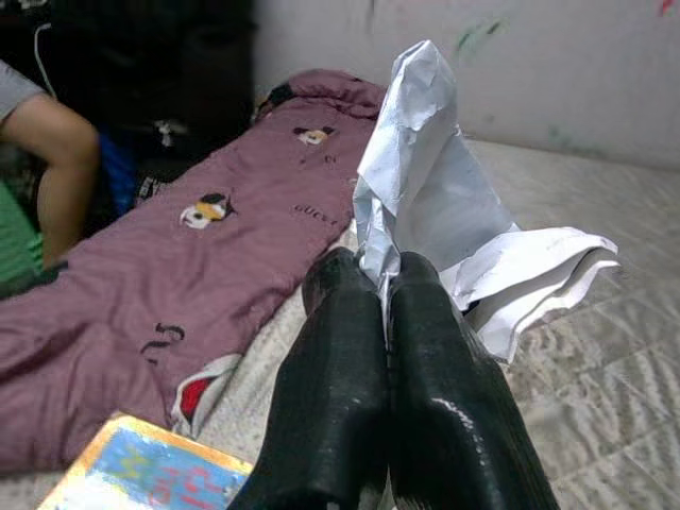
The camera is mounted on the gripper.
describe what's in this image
Two black gripper fingers hold a crumpled white paper over a light quilted surface, with a purple dog-print blanket, a colorful painted item at the bottom left and part of a person at the left edge.
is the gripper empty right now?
No, it's holding something.
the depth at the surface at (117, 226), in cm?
81.6
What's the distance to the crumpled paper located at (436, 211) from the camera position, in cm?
13.1
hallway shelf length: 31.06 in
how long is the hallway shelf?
31.06 in
